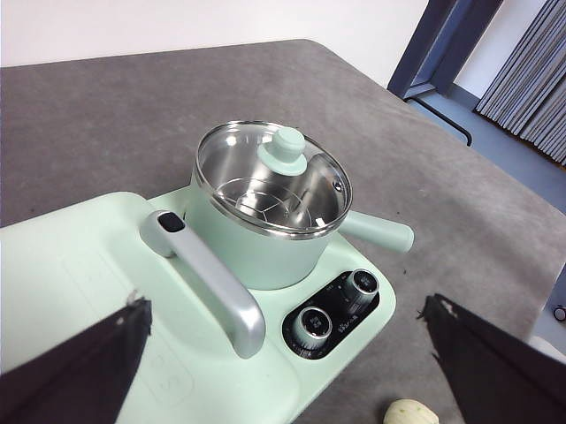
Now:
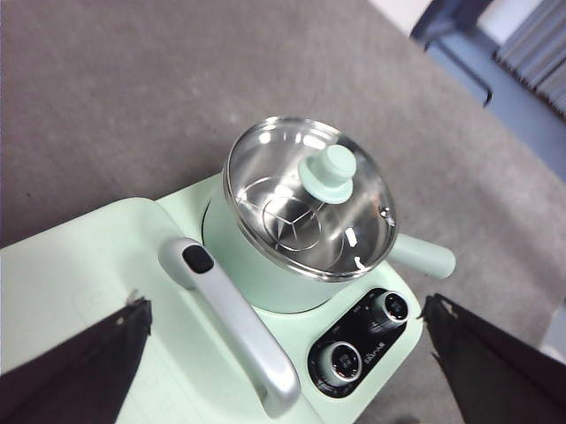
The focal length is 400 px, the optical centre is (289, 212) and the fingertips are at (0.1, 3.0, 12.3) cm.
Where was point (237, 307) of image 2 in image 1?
[207, 257]
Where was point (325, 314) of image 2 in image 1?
[299, 290]
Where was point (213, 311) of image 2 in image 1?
[187, 267]
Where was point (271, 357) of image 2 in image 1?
[237, 297]
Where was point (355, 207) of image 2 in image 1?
[315, 186]
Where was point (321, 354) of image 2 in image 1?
[294, 320]
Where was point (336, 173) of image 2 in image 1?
[288, 147]
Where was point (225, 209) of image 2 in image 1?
[199, 193]
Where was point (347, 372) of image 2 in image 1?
[317, 331]
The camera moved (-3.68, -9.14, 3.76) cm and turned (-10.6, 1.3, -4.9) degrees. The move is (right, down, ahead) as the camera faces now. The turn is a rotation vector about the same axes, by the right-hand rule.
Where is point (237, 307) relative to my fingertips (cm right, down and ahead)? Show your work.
Match in image 1: (207, 257)
Lens distortion: small
Without the rotation = (207, 257) rotated by (10.6, -1.3, 4.9) degrees = (197, 175)
Disparity in y = 175 - 307 = -132 px
Pixels from centre = 175 - 212 = -37 px
Depth = (focal length * move down - pixels from centre * move ahead) / disparity = (400 * (-9.14) - (-37) * 3.76) / (-132) = (-3656 - (-139.12)) / (-132) = -3516.88 / (-132) = 26.6 cm
Right of the camera = (x - centre x) * depth / focal length = (237 - 289) * 26.6 / 400 = -3.5 cm
Down from the camera = (y - centre y) * depth / focal length = (307 - 212) * 26.6 / 400 = 6.3 cm
From the fingertips = (right, down, depth) - fingertips = (-3.5, 6.3, 26.6) - (0.1, 3.0, 12.3) = (-3.6, 3.3, 14.3) cm
Between the fingers? no
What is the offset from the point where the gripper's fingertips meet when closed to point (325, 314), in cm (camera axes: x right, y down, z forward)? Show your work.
Match in image 1: (299, 290)
Lens distortion: small
Without the rotation = (299, 290) rotated by (10.6, -1.3, 4.9) degrees = (286, 215)
Disparity in y = 215 - 314 = -99 px
Pixels from centre = 215 - 212 = 3 px
Depth = (focal length * move down - pixels from centre * move ahead) / disparity = (400 * (-9.14) - 3 * 3.76) / (-99) = (-3656 - 11.28) / (-99) = -3667.28 / (-99) = 37.0 cm
Right of the camera = (x - centre x) * depth / focal length = (325 - 289) * 37.0 / 400 = 3.3 cm
Down from the camera = (y - centre y) * depth / focal length = (314 - 212) * 37.0 / 400 = 9.4 cm
From the fingertips = (right, down, depth) - fingertips = (3.3, 9.4, 37.0) - (0.1, 3.0, 12.3) = (3.2, 6.4, 24.7) cm
Between the fingers? no
